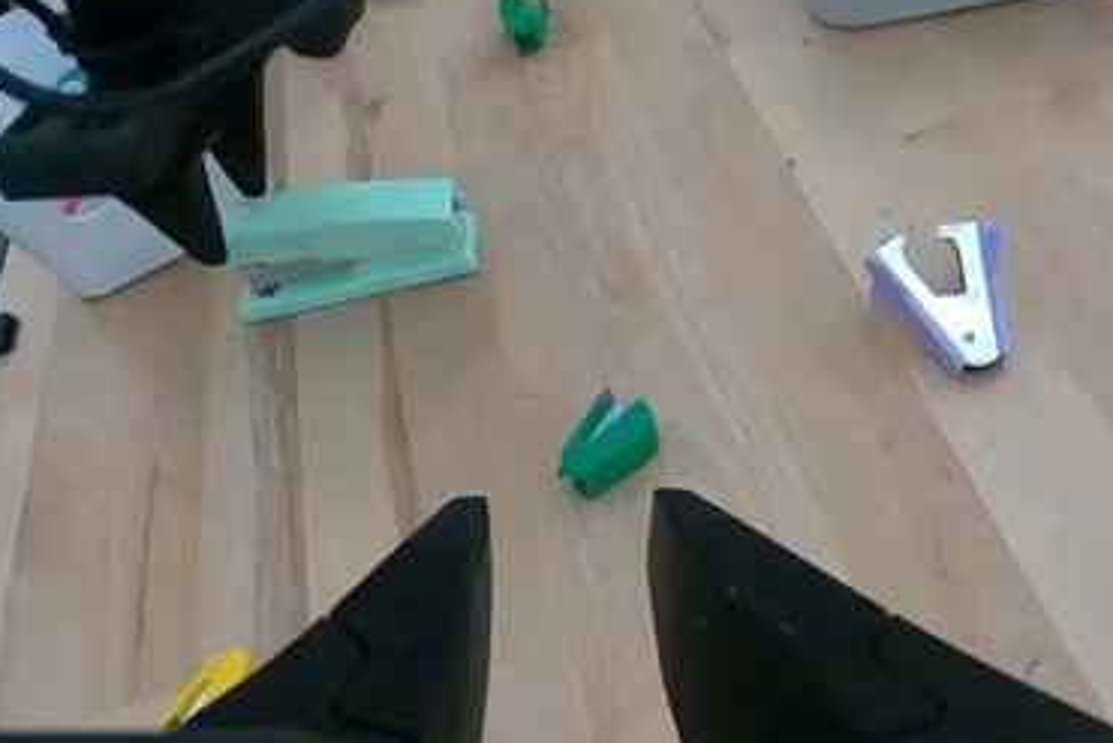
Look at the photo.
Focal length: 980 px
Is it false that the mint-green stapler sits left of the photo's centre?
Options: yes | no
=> no
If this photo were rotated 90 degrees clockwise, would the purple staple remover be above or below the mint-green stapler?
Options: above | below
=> below
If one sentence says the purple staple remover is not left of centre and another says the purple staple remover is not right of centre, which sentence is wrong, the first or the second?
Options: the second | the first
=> the second
